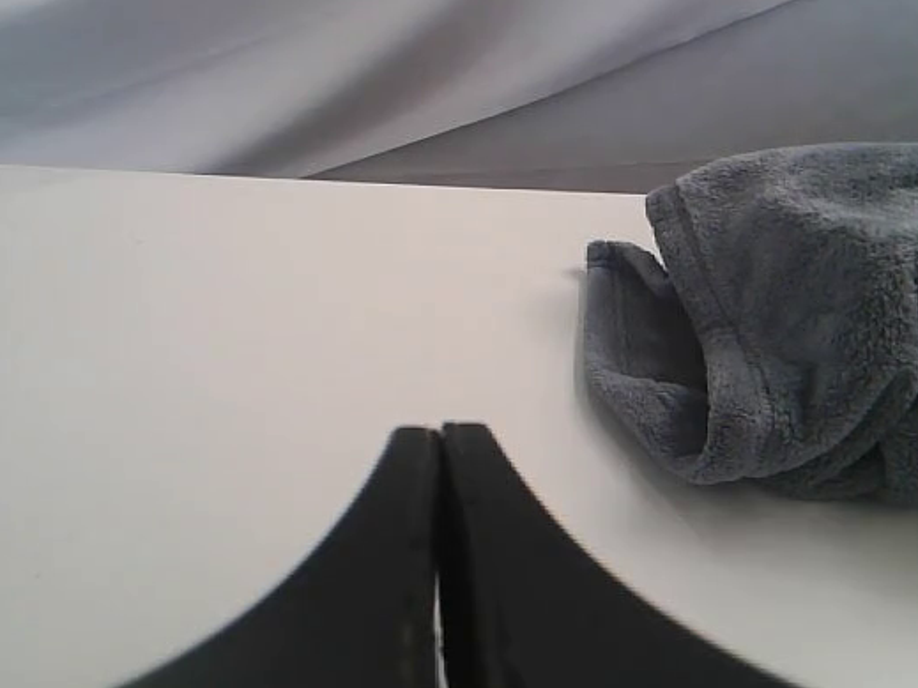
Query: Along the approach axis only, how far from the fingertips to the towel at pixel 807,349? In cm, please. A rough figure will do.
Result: 21 cm
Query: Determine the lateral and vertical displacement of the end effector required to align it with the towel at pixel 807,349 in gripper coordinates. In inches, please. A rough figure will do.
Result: 6 in right and 3 in down
